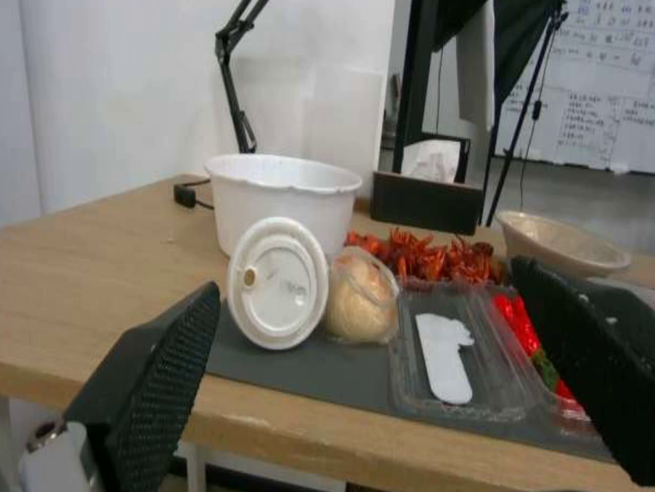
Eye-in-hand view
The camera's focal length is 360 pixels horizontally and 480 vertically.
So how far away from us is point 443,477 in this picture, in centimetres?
It's 22.0 cm away.
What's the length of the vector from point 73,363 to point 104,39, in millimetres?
The distance is about 809 mm.
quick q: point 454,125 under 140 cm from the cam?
No
